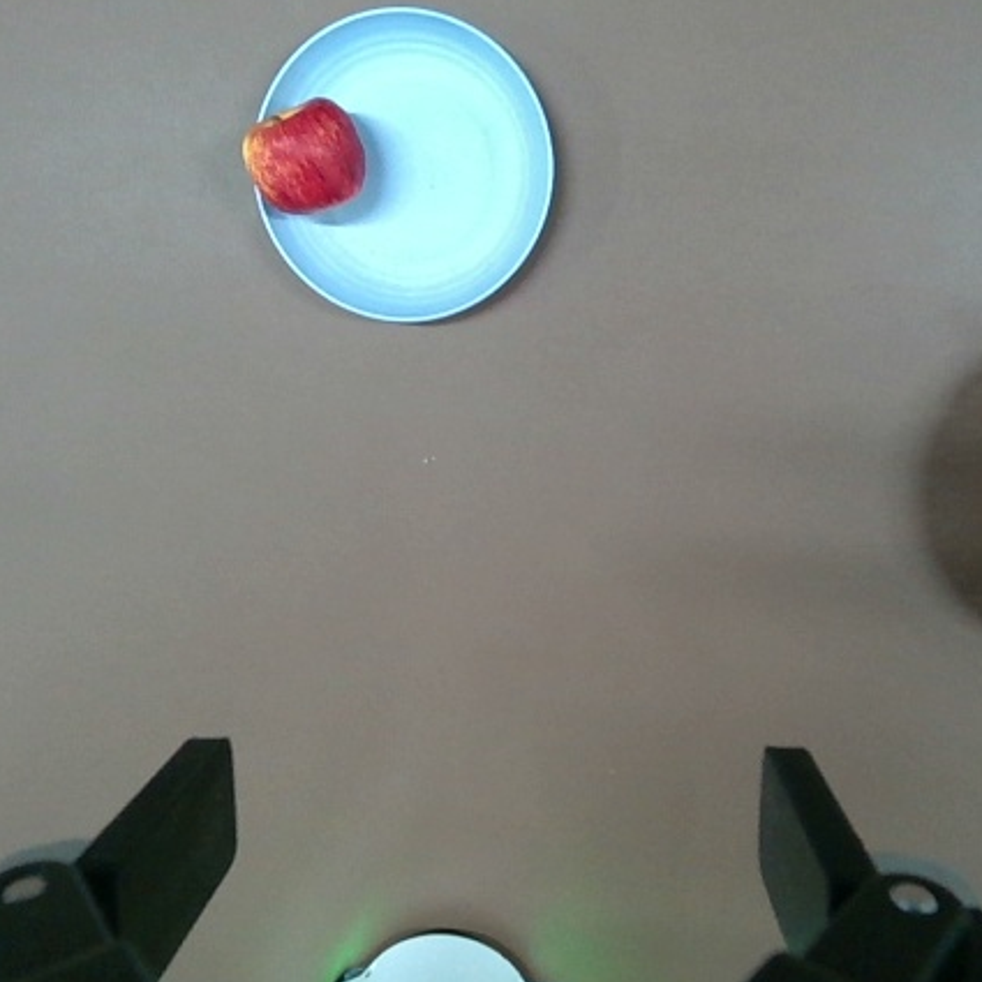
Could you tell me whether the apple at pixel [303, 151] would fit into a gap 100 mm wide? Answer yes or no.

Yes.

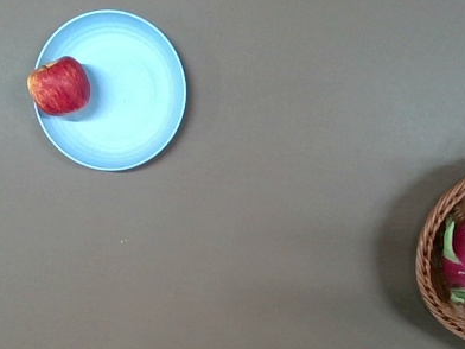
Could you tell me whether the red apple at pixel [58, 84] would fit into a gap 43 mm wide? Answer yes or no.

No.

